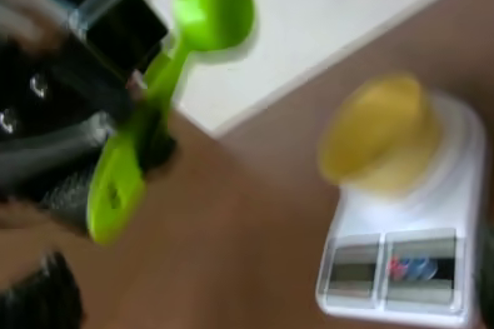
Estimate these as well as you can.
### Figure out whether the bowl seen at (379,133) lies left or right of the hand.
right

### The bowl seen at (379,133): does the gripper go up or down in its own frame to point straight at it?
down

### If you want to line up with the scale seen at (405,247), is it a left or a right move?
right

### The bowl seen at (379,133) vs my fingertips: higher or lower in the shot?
higher

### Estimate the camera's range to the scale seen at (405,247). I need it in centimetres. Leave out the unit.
33.3

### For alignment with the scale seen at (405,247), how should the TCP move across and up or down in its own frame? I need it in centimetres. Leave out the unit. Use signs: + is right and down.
[11.6, 15.4]

